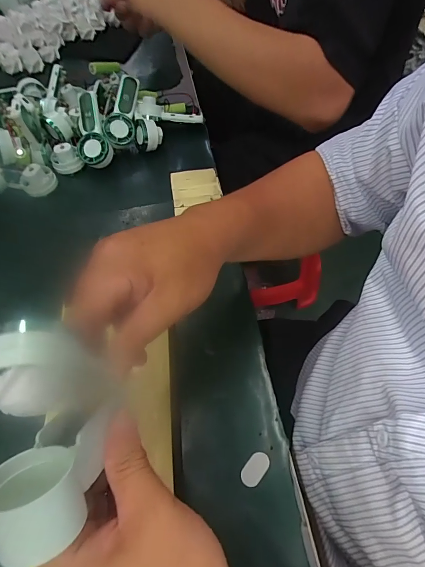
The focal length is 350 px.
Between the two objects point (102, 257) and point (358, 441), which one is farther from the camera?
point (358, 441)

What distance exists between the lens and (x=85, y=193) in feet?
1.411

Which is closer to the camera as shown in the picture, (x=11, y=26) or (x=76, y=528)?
(x=76, y=528)

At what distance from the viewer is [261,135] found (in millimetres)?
659

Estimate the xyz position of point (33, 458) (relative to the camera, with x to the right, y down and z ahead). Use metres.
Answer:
(-0.089, 0.087, 0.173)

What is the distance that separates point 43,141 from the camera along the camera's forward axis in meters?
0.428

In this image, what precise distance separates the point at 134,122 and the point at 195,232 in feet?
0.975

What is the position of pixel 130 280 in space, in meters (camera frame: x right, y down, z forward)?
(-0.048, -0.002, 0.205)

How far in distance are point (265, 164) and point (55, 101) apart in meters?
0.397

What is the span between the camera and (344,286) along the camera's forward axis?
3.556 ft

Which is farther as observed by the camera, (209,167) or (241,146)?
(241,146)

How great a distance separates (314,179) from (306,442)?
244mm

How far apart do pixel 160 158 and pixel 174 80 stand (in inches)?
7.11

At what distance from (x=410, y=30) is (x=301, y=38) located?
0.873 feet

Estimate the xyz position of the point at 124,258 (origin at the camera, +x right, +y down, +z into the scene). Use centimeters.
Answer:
(-5.1, -1.5, 20.3)

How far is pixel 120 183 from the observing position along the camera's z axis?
45.1cm

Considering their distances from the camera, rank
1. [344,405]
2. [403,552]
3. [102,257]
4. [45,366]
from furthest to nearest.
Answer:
[344,405], [403,552], [102,257], [45,366]

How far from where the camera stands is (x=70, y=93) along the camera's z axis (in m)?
0.503

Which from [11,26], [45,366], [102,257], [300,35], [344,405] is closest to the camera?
[45,366]

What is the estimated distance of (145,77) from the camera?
1.881 ft

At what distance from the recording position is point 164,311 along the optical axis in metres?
0.217

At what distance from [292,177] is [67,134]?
0.990ft

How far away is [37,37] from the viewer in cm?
60.5
